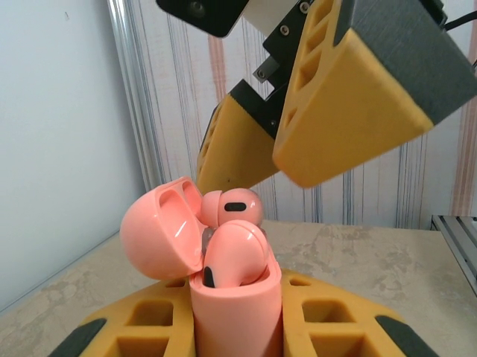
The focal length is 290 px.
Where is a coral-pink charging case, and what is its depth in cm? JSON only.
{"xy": [161, 227], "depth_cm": 7.0}
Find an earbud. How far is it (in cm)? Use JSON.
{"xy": [235, 258], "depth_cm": 7.1}
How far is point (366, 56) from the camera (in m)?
0.070
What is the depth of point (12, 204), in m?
0.578
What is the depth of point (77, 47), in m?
0.707
